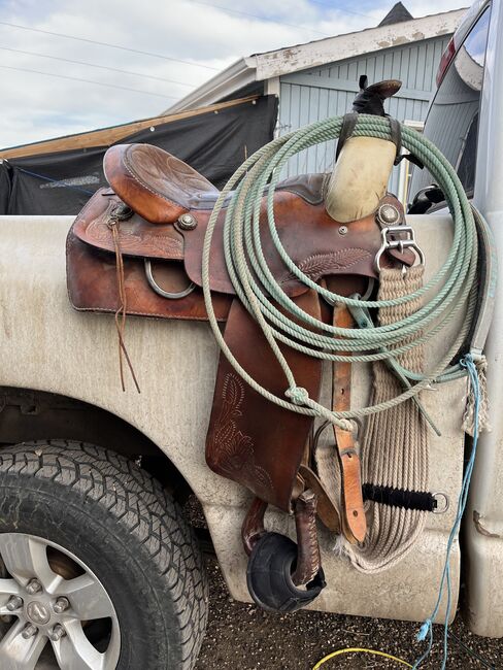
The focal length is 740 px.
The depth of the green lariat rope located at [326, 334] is 1.44 m.
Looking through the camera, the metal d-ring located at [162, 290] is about 1.49 m away.
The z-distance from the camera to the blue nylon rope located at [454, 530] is 1.49 m.
